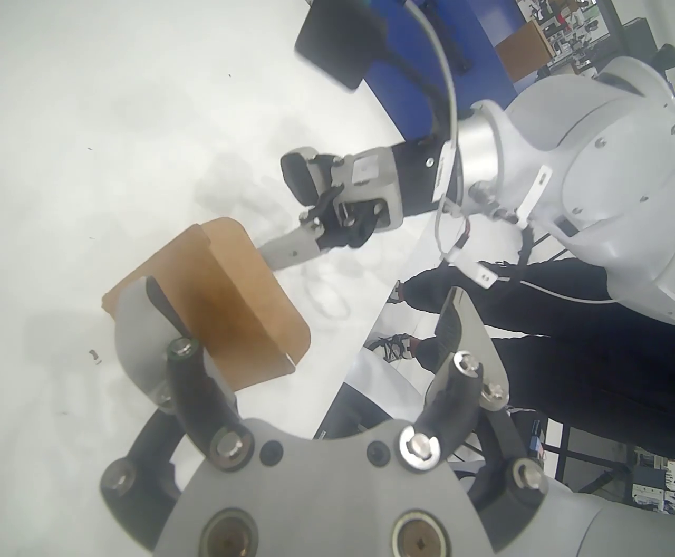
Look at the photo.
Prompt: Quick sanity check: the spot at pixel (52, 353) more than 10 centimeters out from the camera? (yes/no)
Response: yes

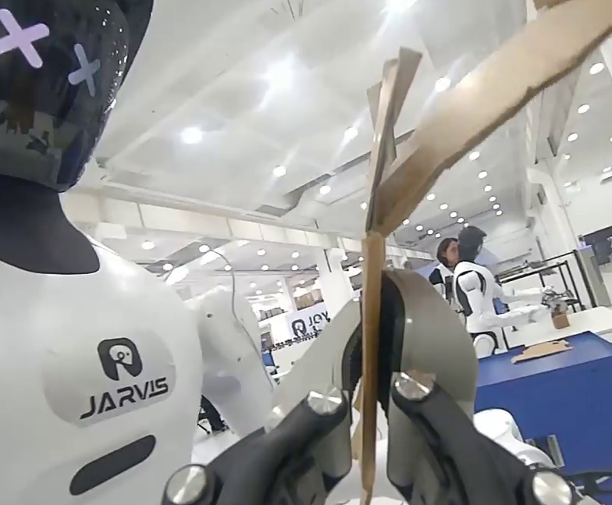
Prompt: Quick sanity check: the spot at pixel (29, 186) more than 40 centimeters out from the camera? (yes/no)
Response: no

